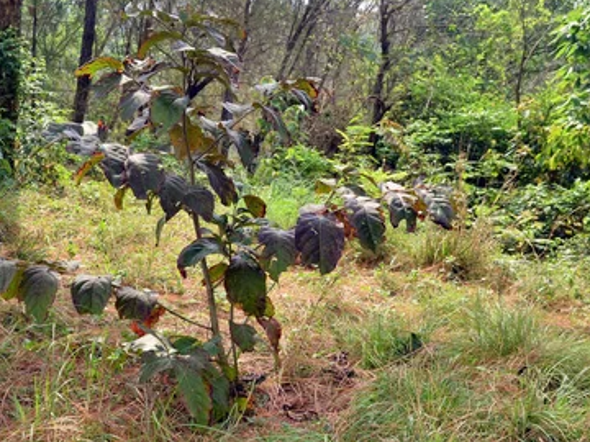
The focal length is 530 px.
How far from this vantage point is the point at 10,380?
176 cm

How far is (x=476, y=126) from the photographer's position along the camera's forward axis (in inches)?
355

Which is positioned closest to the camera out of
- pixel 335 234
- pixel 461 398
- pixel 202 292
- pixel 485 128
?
pixel 335 234

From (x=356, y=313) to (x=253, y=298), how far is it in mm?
1508

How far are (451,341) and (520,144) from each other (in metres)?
5.54

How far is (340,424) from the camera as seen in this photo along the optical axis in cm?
167

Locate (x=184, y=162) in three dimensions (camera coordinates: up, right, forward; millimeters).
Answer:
(185, -355, 1691)

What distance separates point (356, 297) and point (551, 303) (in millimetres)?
1249

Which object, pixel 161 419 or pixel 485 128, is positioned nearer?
pixel 161 419

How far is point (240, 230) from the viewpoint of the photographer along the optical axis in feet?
5.27

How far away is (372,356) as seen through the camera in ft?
7.55

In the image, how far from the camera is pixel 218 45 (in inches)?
66.4

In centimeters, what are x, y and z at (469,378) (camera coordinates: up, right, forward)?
(-61, 67, 208)

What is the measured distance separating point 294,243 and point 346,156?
591 centimetres

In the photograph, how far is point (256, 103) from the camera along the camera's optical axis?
1.51 meters

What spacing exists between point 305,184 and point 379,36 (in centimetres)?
578

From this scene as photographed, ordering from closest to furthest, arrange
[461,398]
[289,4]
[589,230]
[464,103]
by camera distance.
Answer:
[461,398] < [589,230] < [464,103] < [289,4]

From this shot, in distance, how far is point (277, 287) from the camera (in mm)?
3460

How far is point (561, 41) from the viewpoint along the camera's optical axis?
4.72 meters

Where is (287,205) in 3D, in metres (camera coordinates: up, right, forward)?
(0.16, -0.09, 5.74)

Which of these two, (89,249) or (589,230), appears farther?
(589,230)

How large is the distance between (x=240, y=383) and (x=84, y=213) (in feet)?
10.8

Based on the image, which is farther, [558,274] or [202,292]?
[558,274]
